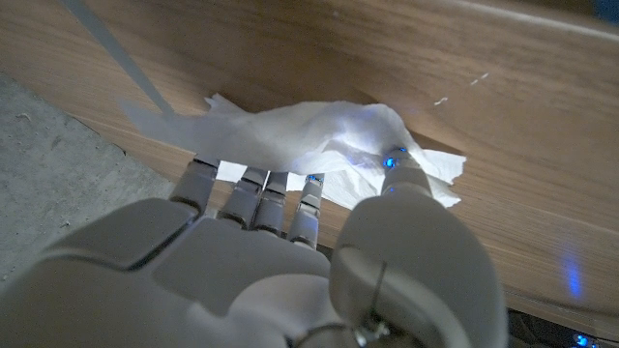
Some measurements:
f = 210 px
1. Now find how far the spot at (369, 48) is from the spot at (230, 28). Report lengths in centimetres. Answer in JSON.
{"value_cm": 5.6}
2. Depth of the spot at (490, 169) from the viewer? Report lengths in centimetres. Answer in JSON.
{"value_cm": 10.8}
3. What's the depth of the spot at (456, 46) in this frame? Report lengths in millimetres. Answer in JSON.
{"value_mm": 67}
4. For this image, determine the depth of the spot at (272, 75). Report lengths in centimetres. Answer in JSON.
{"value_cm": 10.0}
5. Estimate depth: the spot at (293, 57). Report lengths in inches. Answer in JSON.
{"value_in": 3.5}
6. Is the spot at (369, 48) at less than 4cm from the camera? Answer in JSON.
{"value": false}
